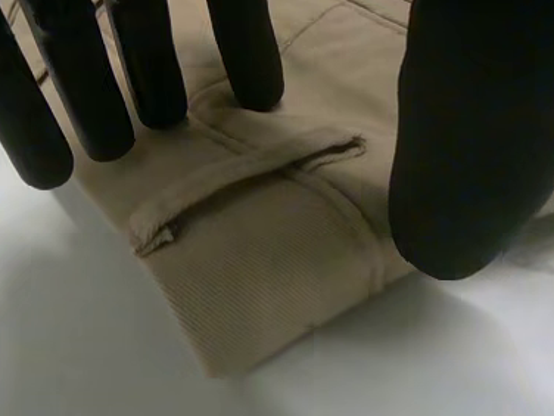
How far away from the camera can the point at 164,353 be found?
297mm

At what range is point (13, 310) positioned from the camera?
12.64 inches

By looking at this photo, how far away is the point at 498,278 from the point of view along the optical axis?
0.322 m

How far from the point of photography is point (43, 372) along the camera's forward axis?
290mm

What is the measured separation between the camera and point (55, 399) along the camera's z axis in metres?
0.280

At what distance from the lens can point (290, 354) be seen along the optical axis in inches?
11.52

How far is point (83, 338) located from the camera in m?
0.306

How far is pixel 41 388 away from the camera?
284 mm
